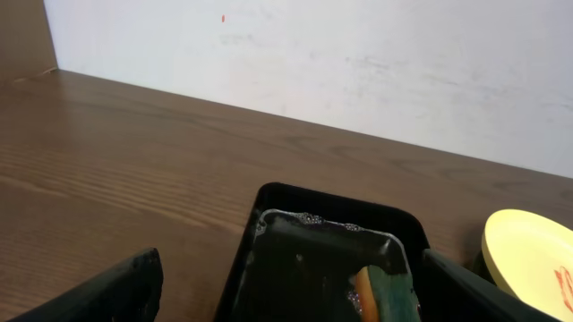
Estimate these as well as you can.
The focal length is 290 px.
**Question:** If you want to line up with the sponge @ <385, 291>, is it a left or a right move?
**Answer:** right

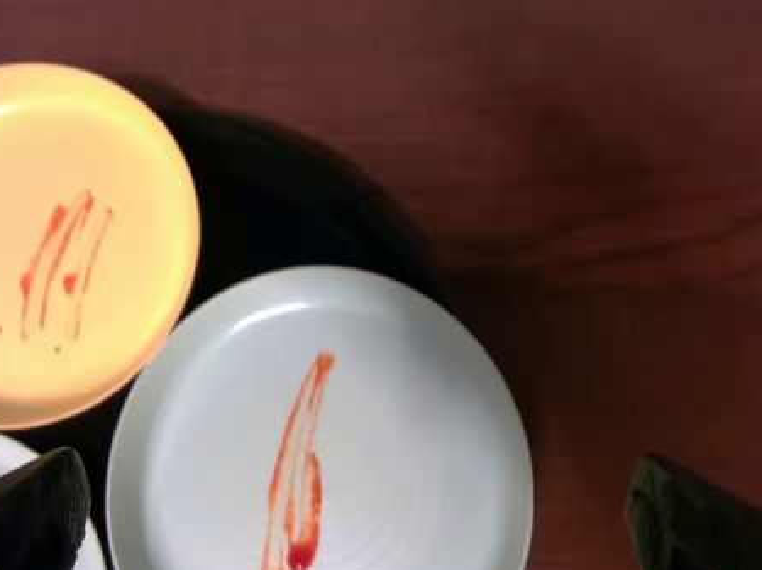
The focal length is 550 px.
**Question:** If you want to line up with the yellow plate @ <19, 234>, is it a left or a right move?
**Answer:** left

